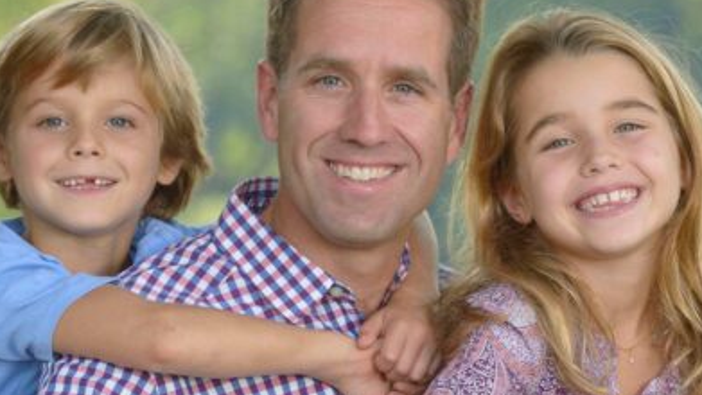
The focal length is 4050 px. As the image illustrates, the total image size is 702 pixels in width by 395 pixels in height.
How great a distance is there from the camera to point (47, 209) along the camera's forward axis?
665 centimetres

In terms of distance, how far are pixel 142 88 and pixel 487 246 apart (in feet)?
2.34

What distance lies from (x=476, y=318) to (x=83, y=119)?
97 centimetres

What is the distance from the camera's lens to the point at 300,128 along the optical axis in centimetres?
638

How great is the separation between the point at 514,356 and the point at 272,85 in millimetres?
963

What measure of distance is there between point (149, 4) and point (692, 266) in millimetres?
69562

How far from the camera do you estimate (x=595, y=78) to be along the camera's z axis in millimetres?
6110

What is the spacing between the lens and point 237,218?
635cm

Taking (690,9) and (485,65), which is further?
(690,9)

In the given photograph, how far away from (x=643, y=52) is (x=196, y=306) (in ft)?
2.55

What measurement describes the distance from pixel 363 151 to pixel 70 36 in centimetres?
61

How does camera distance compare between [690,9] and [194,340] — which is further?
[690,9]

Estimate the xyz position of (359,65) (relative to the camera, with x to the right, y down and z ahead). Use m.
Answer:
(0.01, -0.21, 6.35)

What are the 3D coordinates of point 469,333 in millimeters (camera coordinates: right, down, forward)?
(174, 199, 5962)

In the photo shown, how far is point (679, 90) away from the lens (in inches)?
242

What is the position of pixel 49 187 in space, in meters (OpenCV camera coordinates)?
(-0.49, -0.02, 6.62)

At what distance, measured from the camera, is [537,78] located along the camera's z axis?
6193mm

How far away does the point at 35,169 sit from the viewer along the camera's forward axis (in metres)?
6.64

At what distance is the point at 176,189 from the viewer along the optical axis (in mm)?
7246

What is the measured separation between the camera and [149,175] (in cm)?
680

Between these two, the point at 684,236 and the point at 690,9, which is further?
the point at 690,9
